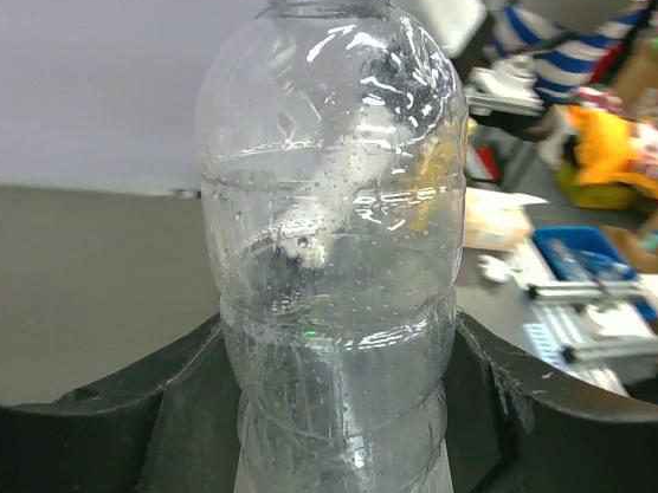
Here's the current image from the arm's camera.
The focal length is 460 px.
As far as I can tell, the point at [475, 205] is 80.9 centimetres from the camera.
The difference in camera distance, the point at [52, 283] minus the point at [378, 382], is 49.6 centimetres.
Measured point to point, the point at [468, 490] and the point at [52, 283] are 62.0 centimetres apart.
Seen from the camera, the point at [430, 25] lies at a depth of 39.3 centimetres.
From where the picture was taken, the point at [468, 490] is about 10.3 centimetres away.
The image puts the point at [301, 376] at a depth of 9.4 centimetres.
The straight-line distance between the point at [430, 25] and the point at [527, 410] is 39.2 centimetres.
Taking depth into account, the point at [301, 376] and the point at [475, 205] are 76.9 centimetres apart.
